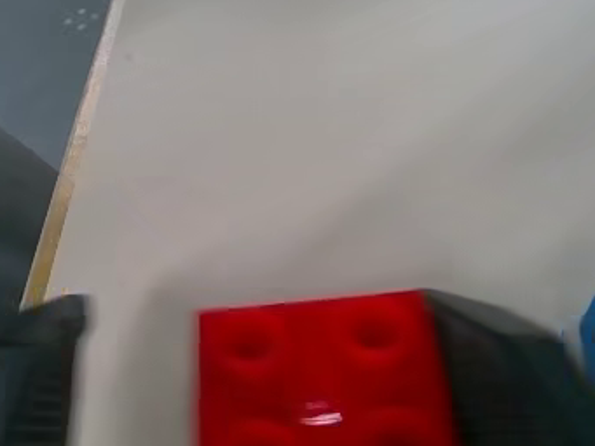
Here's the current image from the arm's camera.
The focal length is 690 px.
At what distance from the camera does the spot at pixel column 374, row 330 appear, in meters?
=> It's roughly 0.09 meters from the lens.
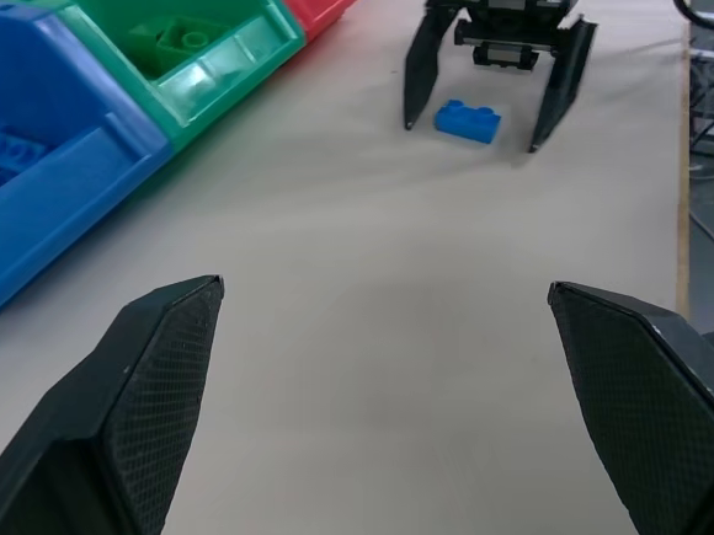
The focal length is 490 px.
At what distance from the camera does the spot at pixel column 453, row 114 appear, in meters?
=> It's roughly 0.25 meters from the lens.
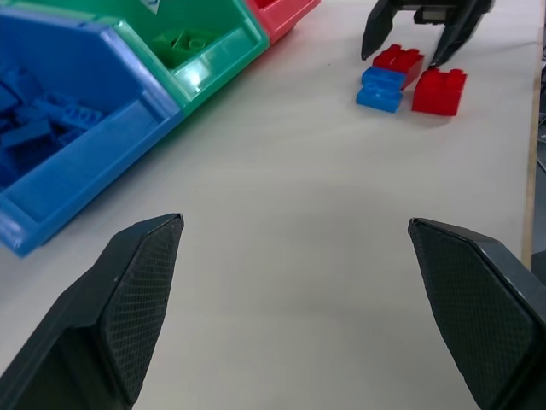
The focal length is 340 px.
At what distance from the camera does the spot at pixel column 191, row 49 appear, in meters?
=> It's roughly 0.27 meters from the lens.
